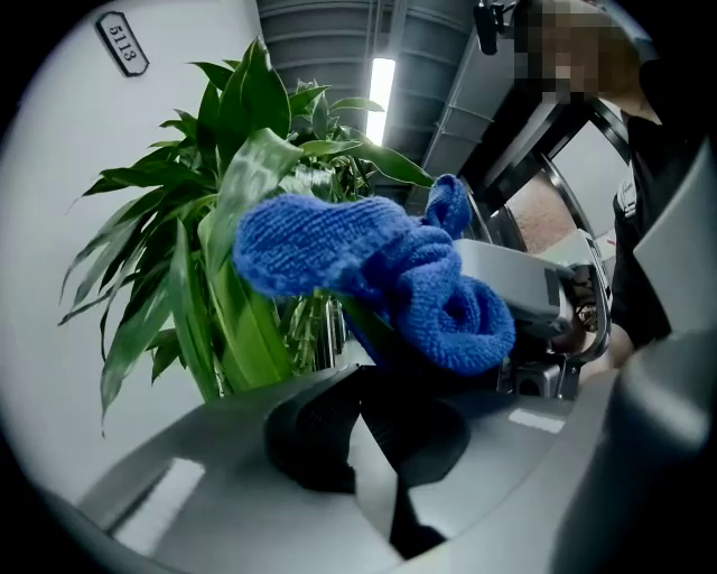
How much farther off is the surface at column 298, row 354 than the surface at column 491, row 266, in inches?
8.9
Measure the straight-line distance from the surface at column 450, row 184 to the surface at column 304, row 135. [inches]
13.2
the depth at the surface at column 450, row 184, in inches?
3.0
